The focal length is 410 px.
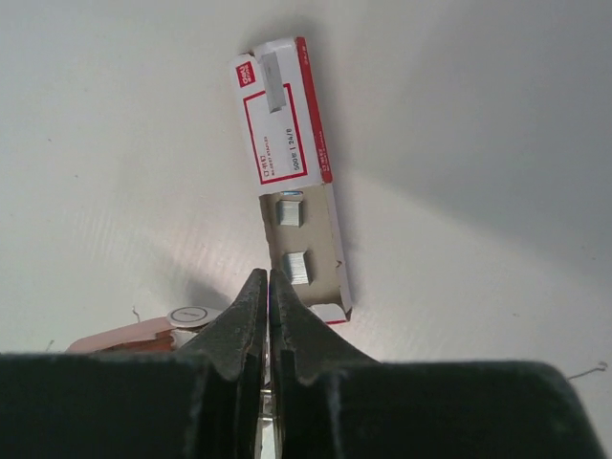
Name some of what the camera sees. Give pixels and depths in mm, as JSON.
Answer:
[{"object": "staples", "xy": [297, 267], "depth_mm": 216}, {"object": "staple box", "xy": [281, 119], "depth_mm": 190}, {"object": "round white sticker", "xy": [191, 314], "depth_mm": 235}, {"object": "pink stapler", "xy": [121, 337], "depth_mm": 211}]

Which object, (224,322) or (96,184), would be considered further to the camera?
(96,184)

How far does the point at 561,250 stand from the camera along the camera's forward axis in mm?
181

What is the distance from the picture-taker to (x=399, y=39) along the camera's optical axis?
0.605 feet

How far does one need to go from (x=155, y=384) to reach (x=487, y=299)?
0.189 m

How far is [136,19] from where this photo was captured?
0.221m

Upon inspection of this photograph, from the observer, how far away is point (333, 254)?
208mm

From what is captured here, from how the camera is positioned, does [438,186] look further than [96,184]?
No

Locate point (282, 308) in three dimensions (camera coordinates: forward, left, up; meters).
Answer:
(0.102, 0.006, -0.020)

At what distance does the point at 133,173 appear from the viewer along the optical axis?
0.241 meters

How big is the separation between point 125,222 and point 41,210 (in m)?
0.074

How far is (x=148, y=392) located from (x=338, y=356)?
0.049 metres

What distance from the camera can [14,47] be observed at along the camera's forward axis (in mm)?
251

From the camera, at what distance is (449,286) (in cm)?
19.8

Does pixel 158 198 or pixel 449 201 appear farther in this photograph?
pixel 158 198

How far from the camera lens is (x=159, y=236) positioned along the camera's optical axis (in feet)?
0.798

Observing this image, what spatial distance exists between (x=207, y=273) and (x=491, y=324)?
0.150 m

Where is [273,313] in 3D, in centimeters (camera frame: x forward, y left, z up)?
(10.1, 0.8, -2.1)
